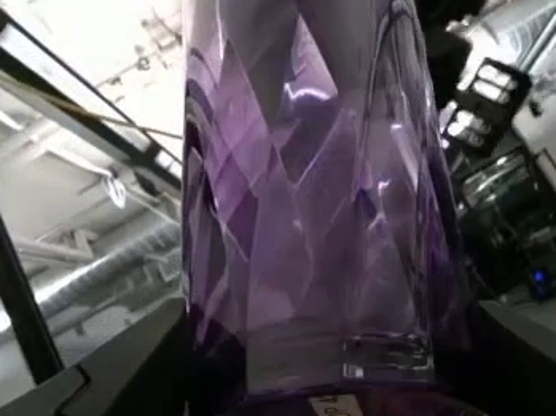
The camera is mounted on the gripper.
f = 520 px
Prompt: sideways and vertical correction to aim the gripper at the tumbler at x=322, y=196? (in inches) Return JSON. Count left and down as positive.
Response: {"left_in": 0.2, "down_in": -1.1}

